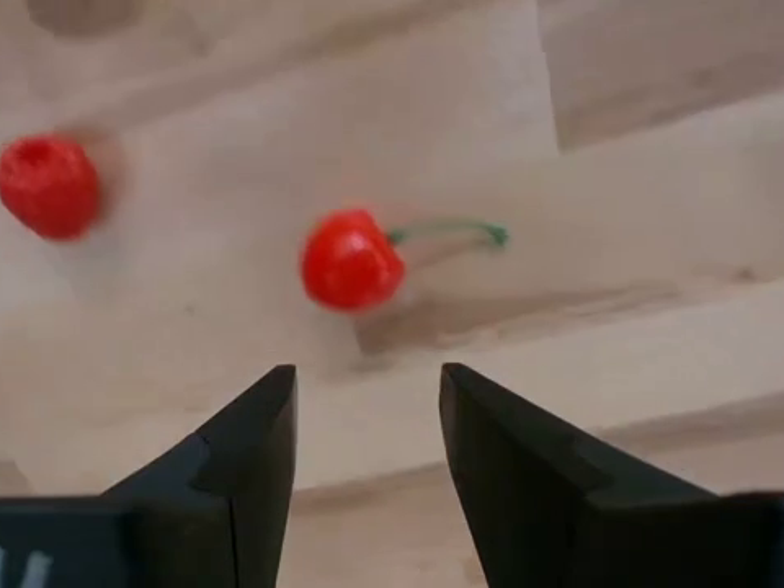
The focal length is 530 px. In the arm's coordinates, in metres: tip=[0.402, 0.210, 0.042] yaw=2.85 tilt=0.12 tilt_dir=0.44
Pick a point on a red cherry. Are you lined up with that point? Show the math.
Red cherry: pixel (350, 260)
Going straight down, the gripper lands at: (378, 293)
Gap right in the image ≈ -0.007 m
Gap up in the image ≈ 0.017 m
Image right, in the arm's axes = (cos(yaw), sin(yaw)) = (cos(2.85), sin(2.85)) = (-0.958, 0.287)
Image up, in the arm's axes = (-sin(yaw), cos(yaw)) = (-0.287, -0.958)
Move = gap right × image right + gap up × image up = -0.007 × (-0.958, 0.287) + 0.017 × (-0.287, -0.958) = (0.002, -0.018) m
Goal = tip + move = (0.402, 0.210) + (0.002, -0.018) = (0.404, 0.192) m
Distance to move = √(0.002² + (-0.018)²) = 0.018 m
Lined up (within 0.02 m)? 0.018 < 0.02, so yes
